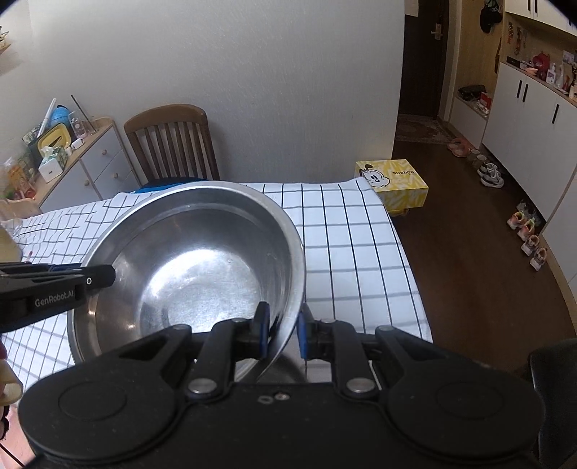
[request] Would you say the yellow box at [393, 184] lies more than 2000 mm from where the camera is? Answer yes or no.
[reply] no
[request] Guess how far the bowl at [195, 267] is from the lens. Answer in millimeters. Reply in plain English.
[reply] In camera coordinates, the bowl at [195, 267] has a depth of 202 mm.
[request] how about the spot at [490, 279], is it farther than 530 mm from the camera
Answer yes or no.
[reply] yes
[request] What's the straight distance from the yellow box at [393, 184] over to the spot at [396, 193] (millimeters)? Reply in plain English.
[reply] Measured in 3D, the distance from the yellow box at [393, 184] to the spot at [396, 193] is 42 mm.
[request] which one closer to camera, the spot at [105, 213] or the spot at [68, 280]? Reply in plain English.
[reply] The nearer to the camera, of the spot at [105, 213] and the spot at [68, 280], is the spot at [68, 280].
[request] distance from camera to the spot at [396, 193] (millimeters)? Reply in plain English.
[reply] The distance between the lens and the spot at [396, 193] is 1034 mm.
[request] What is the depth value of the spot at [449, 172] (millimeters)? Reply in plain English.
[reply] The distance from the camera to the spot at [449, 172] comes out to 1745 mm.
